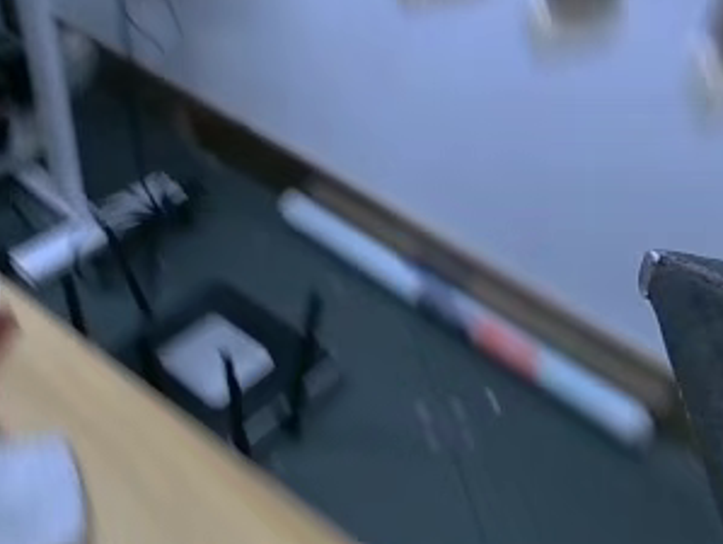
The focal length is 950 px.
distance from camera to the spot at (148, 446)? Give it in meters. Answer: Somewhere near 0.346 meters.
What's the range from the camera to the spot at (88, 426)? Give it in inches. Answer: The spot at (88, 426) sits about 13.8 inches away.
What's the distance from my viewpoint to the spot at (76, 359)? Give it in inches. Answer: Roughly 14.7 inches.
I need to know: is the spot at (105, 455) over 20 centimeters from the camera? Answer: Yes
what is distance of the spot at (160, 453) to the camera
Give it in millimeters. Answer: Depth: 344 millimeters.
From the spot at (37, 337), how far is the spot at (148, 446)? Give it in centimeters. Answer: Looks like 7.4 centimeters.
